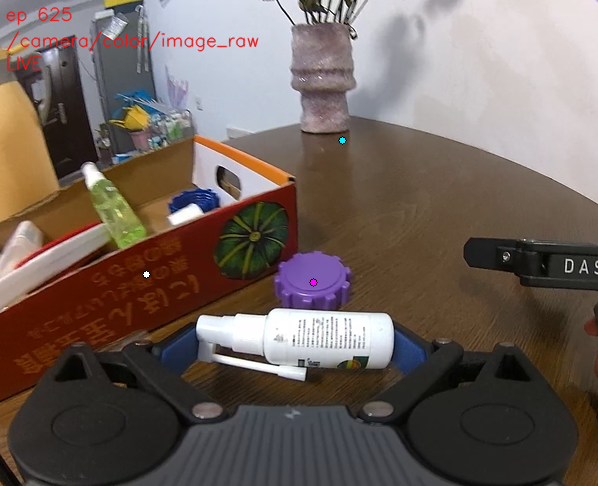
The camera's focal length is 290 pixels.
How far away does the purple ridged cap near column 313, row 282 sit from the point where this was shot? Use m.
The picture puts the purple ridged cap near column 313, row 282 at a depth of 0.192 meters.

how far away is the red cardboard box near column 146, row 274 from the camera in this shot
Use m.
The z-distance from the camera to the red cardboard box near column 146, row 274 is 0.158 meters.

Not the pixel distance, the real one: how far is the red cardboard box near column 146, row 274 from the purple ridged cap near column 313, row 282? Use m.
The distance of the red cardboard box near column 146, row 274 from the purple ridged cap near column 313, row 282 is about 0.106 meters.

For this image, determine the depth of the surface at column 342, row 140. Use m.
From the look of it, the surface at column 342, row 140 is 0.539 meters from the camera.

